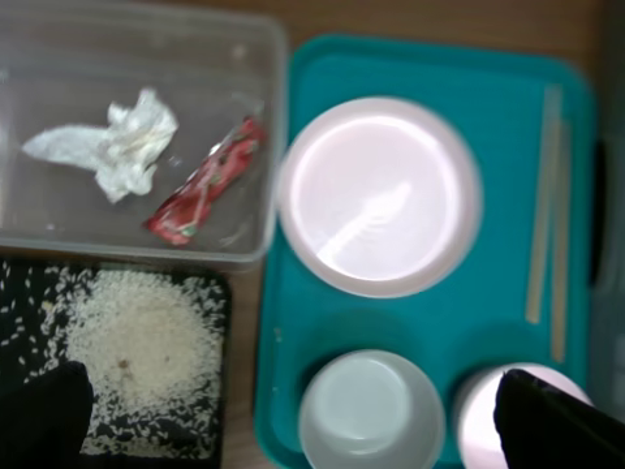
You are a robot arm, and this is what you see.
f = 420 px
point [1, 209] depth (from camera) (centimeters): 38
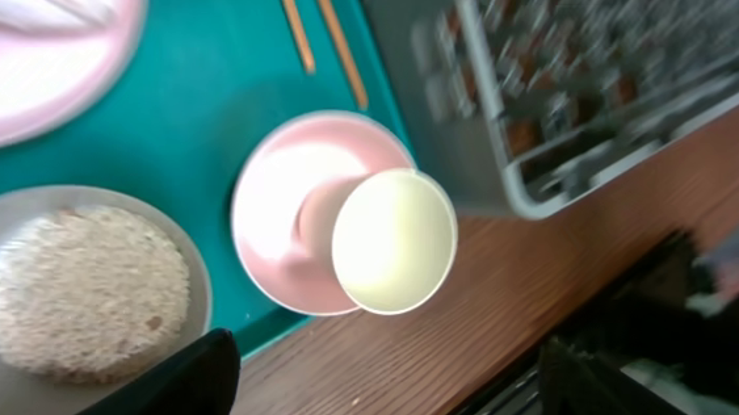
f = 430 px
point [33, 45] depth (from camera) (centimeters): 22
